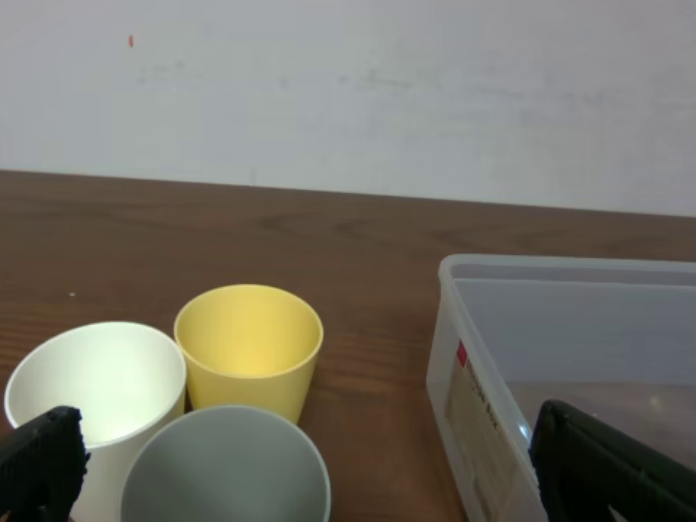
A tool is carried from the grey cup at pixel (229, 466) straight over to the white cup at pixel (108, 370). Does it head left or right in the picture?
[1] right
[2] left
Answer:
2
To have a horizontal scan of the image reach the white cup at pixel (108, 370) only after the yellow cup at pixel (245, 328), should it begin at the left or right edge?
[1] right
[2] left
Answer:
1
Is it true that the part of the container at pixel (622, 338) is anywhere but the left half of the image?
[1] yes
[2] no
Answer:
1
Turning the picture 90 degrees clockwise into portrait, which half would hold the container at pixel (622, 338), the top or bottom?
[1] bottom
[2] top
Answer:
1
